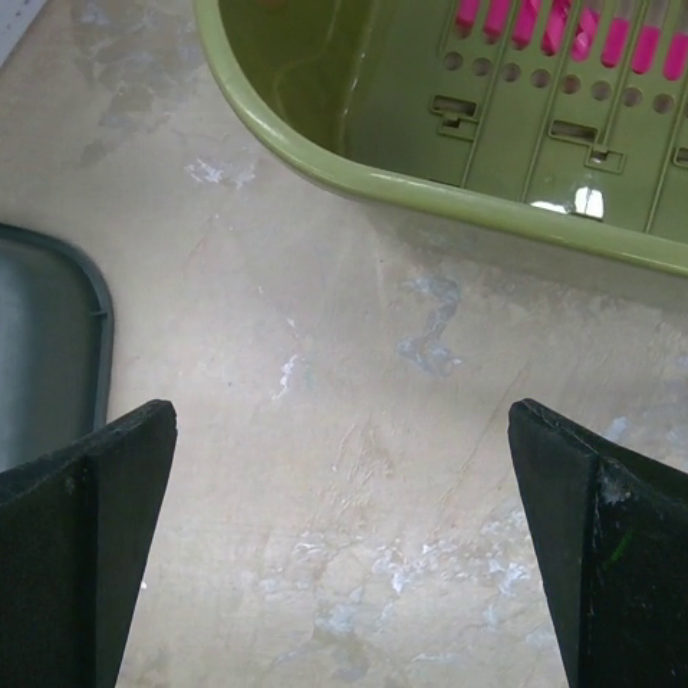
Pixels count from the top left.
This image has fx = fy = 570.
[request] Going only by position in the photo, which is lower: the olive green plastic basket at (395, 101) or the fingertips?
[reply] The fingertips are lower in the photo.
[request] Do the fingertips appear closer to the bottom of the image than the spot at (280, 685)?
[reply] No.
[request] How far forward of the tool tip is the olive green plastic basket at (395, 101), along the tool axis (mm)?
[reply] I'd say 221 mm.
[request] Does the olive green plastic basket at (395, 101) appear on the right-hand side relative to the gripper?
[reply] yes
